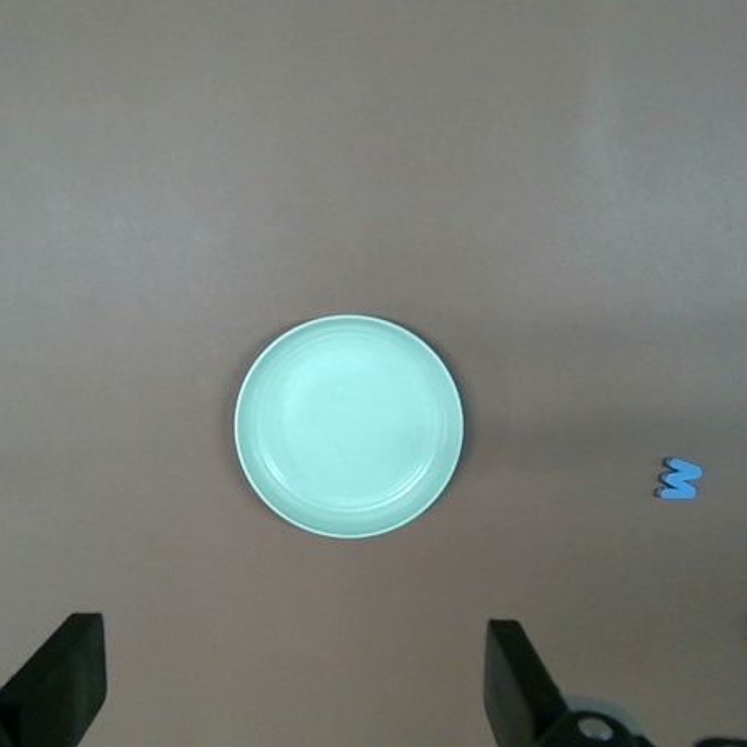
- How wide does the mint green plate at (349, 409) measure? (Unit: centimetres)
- Looks like 19.9 cm.
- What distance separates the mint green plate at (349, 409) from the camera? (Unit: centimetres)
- It's 58.4 cm away.
